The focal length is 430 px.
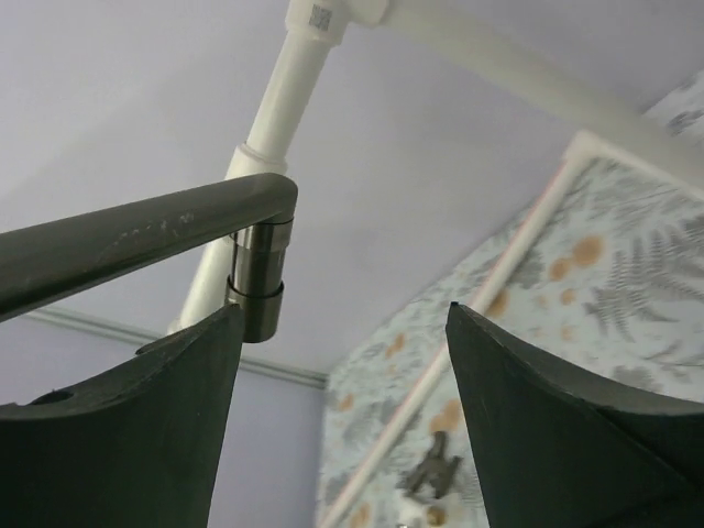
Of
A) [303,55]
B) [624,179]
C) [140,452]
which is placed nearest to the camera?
[140,452]

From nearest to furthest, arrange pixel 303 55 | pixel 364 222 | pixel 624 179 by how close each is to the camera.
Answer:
pixel 303 55
pixel 624 179
pixel 364 222

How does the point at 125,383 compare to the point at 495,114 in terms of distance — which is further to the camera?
the point at 495,114

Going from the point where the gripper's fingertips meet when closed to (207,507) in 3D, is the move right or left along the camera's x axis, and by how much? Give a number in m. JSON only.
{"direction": "left", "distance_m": 0.036}

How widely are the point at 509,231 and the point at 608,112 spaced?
35.5 cm

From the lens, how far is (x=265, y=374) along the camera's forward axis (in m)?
1.08

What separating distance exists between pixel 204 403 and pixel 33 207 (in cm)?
75.7

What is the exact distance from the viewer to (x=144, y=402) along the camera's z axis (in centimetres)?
7.9

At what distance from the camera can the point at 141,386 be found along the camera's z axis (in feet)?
0.27

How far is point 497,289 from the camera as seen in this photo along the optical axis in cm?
60.0

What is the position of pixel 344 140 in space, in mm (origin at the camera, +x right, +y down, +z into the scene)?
(-7, -161, 552)

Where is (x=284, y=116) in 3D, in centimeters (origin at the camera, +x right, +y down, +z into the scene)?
(-3.8, -8.6, 24.7)

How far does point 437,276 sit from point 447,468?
0.32 meters

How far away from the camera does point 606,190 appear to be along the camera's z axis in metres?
0.49

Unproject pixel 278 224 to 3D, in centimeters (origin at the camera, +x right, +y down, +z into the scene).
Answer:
(-3.2, -1.8, 19.5)

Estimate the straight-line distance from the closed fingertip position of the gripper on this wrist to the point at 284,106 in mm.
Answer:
148

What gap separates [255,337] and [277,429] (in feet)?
2.94

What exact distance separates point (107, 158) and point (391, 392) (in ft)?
1.95

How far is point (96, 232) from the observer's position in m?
0.12

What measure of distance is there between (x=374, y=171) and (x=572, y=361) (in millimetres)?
336

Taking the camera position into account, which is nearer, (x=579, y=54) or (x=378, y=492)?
(x=579, y=54)

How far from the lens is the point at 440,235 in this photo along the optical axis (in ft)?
2.23

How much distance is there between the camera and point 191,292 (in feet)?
0.99

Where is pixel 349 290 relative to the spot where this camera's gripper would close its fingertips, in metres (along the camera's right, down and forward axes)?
(0.000, 0.031, 0.673)

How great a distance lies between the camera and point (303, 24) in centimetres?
22.5

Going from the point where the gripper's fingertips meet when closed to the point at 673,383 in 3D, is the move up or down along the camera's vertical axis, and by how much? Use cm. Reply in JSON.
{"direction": "down", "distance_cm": 8.3}
